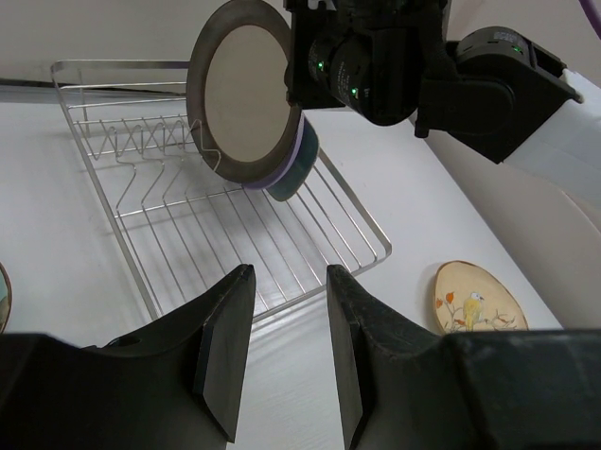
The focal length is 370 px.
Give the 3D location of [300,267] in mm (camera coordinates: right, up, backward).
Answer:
(0, -63, -551)

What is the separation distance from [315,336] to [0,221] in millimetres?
404

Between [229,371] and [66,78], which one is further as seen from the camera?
[66,78]

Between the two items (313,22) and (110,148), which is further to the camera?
(110,148)

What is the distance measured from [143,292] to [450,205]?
63.8cm

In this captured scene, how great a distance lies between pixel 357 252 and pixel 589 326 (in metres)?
0.508

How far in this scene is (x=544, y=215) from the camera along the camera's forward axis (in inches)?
29.75

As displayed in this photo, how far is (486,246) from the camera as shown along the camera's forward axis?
766 mm

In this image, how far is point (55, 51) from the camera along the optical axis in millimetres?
548

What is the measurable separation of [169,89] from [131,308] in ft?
1.380

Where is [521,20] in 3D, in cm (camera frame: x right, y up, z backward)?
(44.7, 41.5, -74.5)

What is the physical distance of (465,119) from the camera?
0.227 m

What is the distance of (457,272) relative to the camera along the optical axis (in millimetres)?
659

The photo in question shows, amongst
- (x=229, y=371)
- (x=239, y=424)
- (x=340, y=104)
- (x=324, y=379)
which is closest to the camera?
(x=229, y=371)

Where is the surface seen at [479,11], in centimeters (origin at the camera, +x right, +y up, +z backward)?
(39.4, 47.0, -81.0)

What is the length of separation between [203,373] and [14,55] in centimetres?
65.6

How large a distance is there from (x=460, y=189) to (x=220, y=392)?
2.831 feet

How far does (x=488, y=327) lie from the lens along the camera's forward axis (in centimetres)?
61.9

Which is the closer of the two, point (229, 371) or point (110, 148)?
point (229, 371)

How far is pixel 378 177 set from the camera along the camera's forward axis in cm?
75.8

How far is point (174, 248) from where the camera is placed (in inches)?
19.34

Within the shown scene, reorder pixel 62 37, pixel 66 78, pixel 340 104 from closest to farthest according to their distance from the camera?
pixel 340 104
pixel 62 37
pixel 66 78

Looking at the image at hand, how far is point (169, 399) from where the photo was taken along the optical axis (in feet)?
0.192
